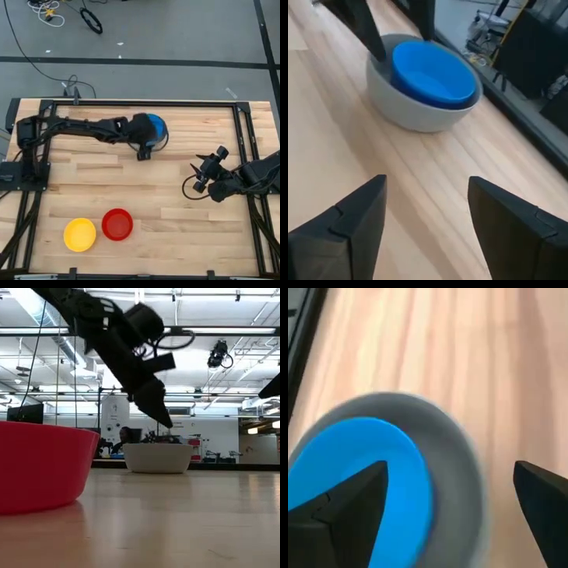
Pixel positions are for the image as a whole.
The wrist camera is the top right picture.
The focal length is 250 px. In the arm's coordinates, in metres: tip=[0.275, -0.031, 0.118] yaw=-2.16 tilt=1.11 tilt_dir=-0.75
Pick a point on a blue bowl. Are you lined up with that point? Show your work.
Blue bowl: pixel (433, 71)
Spot straight below the gripper: (369, 271)
Offset right in the picture ≈ 0.061 m
Offset up in the picture ≈ 0.273 m
Picture right, in the arm's axes = (cos(yaw), sin(yaw)) = (cos(-2.16), sin(-2.16)) = (-0.556, -0.831)
Picture up, in the arm's axes = (-sin(yaw), cos(yaw)) = (0.831, -0.556)
Move = offset right · picture right + offset up · picture up = 0.061 · (-0.556, -0.831) + 0.273 · (0.831, -0.556) = (0.193, -0.202) m
Goal = tip + move = (0.275, -0.031) + (0.193, -0.202) = (0.468, -0.233) m
Distance to move = √(0.193² + (-0.202)²) = 0.279 m
Lined up (within 0.02 m)? 0.279 ≥ 0.02, so no
